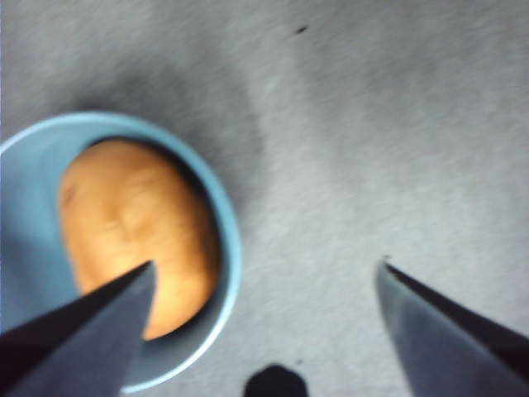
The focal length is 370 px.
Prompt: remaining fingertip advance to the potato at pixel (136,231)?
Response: 24 mm

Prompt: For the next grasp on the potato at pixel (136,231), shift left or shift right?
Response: Left

